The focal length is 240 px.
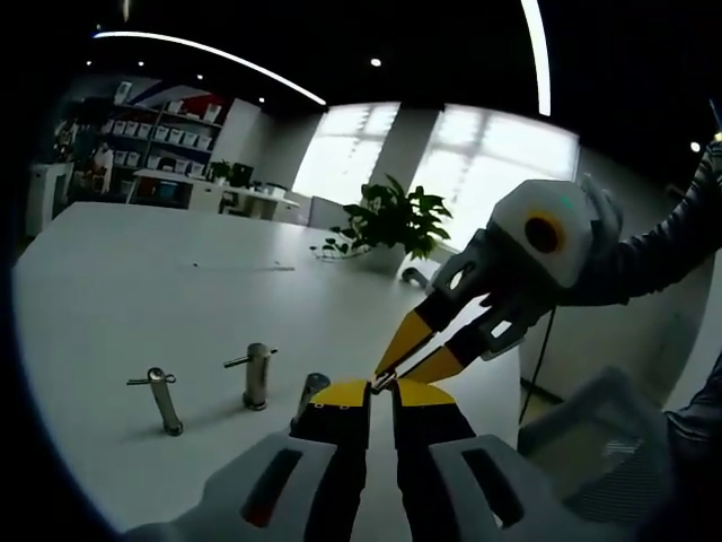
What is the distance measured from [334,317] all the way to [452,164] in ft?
9.34

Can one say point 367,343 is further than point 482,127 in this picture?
No

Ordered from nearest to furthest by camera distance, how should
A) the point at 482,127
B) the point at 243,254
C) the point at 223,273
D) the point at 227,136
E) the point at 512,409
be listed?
the point at 512,409, the point at 223,273, the point at 243,254, the point at 482,127, the point at 227,136

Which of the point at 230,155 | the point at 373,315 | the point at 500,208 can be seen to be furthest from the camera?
the point at 230,155

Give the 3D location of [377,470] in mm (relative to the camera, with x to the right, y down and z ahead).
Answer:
(1, 166, 157)

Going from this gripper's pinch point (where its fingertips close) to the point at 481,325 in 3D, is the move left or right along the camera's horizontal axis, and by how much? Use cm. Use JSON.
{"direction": "right", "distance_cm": 6.5}

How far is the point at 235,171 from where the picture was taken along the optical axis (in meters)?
2.92

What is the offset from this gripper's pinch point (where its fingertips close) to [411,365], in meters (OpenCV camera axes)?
(0.051, 0.078, 0.238)

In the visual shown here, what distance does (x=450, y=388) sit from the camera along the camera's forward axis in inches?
12.55

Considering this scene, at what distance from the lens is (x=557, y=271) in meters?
0.11

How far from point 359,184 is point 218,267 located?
11.267 feet

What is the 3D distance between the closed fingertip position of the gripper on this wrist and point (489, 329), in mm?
79

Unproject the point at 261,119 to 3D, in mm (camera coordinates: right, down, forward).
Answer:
(-2798, -3837, 4385)

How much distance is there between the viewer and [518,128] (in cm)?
215.1

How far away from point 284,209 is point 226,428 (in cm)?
344.0

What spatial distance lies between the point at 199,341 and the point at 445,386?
337 mm

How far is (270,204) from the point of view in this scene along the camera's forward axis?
124.25 inches

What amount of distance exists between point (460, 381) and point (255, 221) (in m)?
1.03

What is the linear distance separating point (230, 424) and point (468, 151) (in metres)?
3.17

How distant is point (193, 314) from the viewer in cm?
24.9

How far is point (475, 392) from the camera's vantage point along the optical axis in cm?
32.8

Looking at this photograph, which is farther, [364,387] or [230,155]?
[230,155]

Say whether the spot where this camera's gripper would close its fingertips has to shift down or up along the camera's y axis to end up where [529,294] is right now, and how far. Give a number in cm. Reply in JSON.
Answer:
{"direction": "up", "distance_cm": 4.7}

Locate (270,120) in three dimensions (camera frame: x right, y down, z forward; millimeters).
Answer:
(-2648, -3912, 4601)

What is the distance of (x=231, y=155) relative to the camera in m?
4.20

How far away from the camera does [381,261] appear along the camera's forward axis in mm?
895

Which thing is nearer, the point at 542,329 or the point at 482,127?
the point at 542,329
